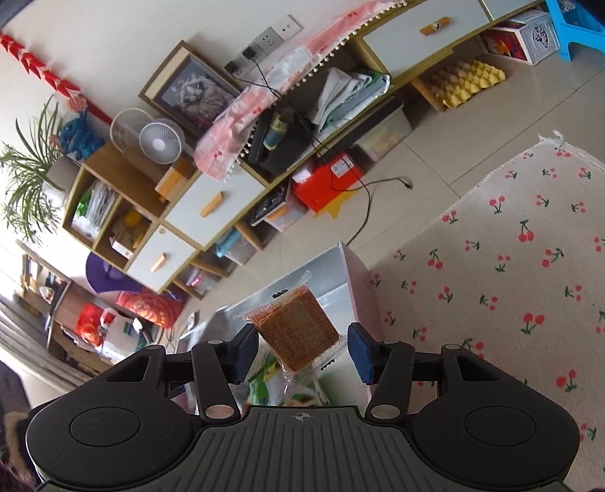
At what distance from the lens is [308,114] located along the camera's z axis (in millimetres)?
836

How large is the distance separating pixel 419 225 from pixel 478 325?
53.9cm

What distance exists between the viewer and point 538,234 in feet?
0.472

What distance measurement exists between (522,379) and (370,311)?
0.118m

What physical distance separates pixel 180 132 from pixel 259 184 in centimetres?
36.0

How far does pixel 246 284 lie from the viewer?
1089mm

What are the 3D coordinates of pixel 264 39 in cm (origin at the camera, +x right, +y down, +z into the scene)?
(-14.2, -81.3, 79.8)

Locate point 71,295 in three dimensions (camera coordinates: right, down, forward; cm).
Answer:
(-164.4, 23.9, 148.8)

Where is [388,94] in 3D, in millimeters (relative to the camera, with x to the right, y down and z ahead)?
(253, -498, 710)

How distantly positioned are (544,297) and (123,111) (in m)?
1.276

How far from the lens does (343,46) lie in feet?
2.360

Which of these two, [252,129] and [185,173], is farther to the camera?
[185,173]

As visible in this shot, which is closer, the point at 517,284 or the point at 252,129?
the point at 517,284

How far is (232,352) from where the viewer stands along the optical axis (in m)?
0.096

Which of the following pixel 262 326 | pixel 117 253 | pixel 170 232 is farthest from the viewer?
pixel 117 253

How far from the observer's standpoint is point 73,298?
4.890 feet

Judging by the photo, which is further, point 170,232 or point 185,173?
point 170,232

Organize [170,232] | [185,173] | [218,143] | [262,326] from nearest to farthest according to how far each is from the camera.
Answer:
[262,326] < [218,143] < [185,173] < [170,232]

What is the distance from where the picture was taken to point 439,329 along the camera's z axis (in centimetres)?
17.1

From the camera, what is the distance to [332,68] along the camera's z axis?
73.2 cm

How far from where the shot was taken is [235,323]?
30.1 cm

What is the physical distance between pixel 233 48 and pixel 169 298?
4.044ft

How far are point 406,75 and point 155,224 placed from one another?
102.0cm
